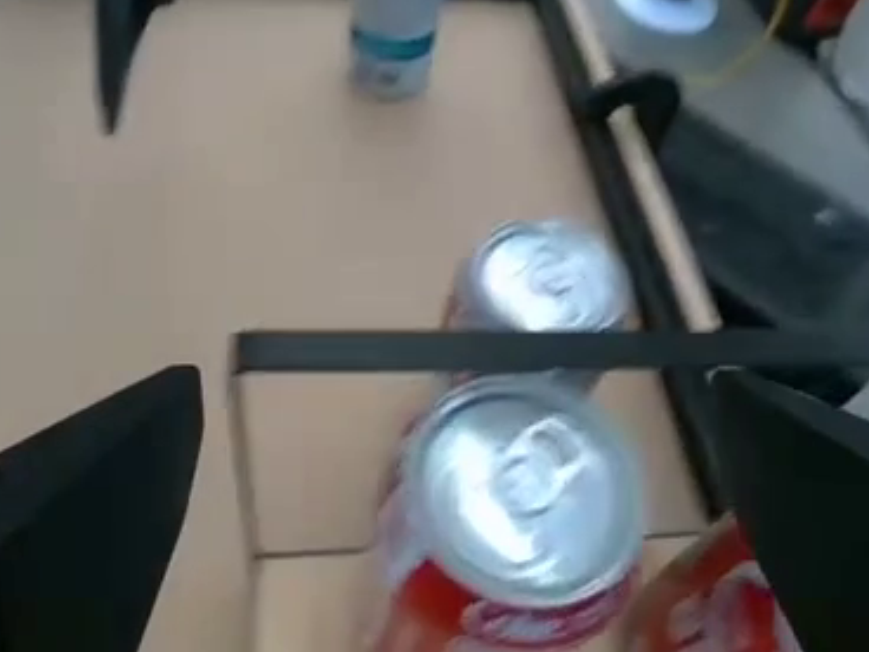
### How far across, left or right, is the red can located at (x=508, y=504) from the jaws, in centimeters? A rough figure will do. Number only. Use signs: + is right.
2

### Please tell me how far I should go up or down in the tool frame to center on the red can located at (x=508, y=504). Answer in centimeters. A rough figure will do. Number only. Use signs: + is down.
6

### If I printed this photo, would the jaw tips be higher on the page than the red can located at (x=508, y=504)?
yes

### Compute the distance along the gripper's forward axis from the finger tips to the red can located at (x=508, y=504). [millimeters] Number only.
49

